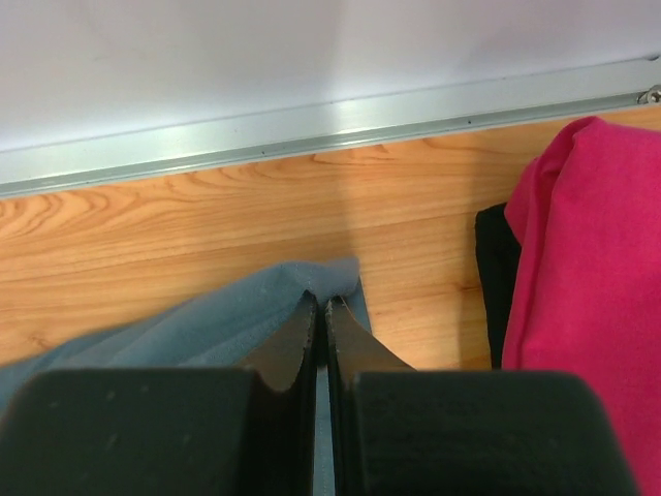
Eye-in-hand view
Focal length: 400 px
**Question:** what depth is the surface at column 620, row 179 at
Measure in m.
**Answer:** About 0.154 m

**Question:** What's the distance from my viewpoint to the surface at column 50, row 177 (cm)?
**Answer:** About 23.7 cm

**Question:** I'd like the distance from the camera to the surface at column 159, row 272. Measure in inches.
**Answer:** About 9.1 in

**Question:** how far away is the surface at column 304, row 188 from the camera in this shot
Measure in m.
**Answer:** About 0.235 m

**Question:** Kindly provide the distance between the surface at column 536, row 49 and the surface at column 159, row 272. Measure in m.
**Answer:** About 0.253 m

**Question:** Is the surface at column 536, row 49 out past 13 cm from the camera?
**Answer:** Yep

